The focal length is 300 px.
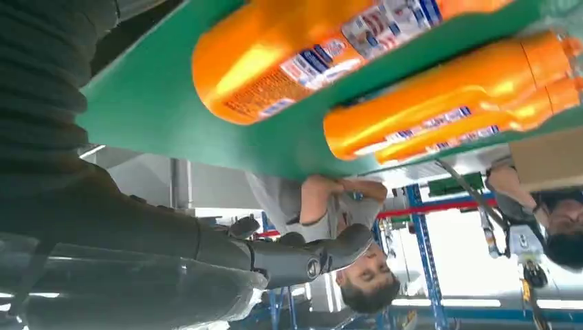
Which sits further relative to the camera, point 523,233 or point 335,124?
point 523,233

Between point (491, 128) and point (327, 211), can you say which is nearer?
point (491, 128)

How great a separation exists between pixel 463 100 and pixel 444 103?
0.02 metres

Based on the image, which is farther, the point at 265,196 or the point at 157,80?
the point at 265,196

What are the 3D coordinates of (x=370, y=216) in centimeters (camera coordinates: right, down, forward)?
(30.2, 18.9, 114.7)

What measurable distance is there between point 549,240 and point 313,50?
135.0 centimetres

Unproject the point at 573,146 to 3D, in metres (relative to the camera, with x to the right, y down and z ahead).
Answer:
(0.678, -0.050, 0.708)

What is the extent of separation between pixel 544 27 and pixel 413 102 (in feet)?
0.44

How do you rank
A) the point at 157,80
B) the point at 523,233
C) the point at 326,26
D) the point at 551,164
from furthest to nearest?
the point at 523,233
the point at 551,164
the point at 157,80
the point at 326,26

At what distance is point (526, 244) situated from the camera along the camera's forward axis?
296.5cm

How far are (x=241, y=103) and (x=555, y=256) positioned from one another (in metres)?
1.33

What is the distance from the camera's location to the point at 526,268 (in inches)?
119.74

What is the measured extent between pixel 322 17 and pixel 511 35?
24.5cm

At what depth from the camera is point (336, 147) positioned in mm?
417

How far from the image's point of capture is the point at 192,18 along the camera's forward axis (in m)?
0.24

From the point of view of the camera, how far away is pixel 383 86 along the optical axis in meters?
0.38

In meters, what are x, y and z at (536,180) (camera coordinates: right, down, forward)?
(0.620, 0.033, 0.744)

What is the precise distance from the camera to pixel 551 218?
1.14 meters

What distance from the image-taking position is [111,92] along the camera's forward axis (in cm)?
33.4

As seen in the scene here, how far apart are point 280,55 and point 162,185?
54.16 inches

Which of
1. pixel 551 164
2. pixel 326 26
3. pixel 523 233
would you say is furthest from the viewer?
pixel 523 233

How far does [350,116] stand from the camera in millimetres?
391

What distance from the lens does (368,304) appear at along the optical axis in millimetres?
850
